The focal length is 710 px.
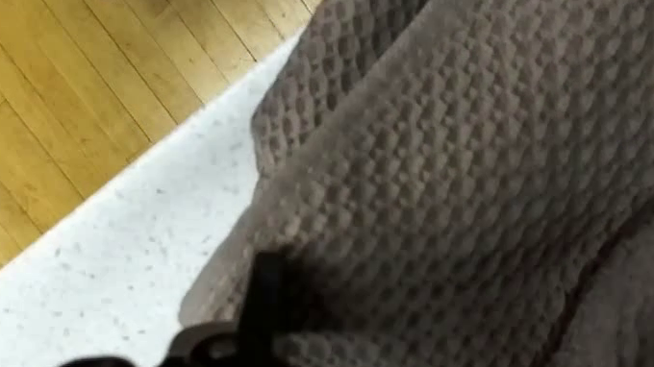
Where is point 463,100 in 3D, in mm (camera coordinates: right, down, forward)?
(29, -18, 150)

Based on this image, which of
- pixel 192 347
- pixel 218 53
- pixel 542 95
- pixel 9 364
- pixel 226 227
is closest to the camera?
pixel 192 347

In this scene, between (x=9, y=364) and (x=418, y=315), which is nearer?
(x=418, y=315)

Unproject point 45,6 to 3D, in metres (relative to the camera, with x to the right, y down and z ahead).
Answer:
(-0.473, -0.298, 1.210)

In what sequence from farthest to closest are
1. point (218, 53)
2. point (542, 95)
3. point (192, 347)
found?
1. point (218, 53)
2. point (542, 95)
3. point (192, 347)

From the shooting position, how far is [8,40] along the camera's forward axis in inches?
49.12

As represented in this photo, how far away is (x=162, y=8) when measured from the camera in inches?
45.23

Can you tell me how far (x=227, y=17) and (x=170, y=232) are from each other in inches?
37.51

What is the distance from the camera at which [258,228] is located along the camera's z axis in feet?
0.514

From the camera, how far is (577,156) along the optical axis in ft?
0.491

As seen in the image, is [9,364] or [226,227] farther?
[9,364]

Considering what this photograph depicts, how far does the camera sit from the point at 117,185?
220 millimetres

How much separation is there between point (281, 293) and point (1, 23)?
1.262 metres

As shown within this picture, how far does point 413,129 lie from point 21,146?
1278mm

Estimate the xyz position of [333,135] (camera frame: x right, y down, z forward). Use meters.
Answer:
(0.001, -0.010, 0.154)

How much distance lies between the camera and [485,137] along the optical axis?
14.8cm

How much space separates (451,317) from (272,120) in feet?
0.202

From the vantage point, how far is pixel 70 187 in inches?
50.75

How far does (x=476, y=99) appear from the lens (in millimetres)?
149

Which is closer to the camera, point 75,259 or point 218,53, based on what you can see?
point 75,259

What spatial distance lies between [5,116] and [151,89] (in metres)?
0.300

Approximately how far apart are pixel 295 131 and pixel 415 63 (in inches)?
1.27

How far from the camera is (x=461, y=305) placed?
0.152 m
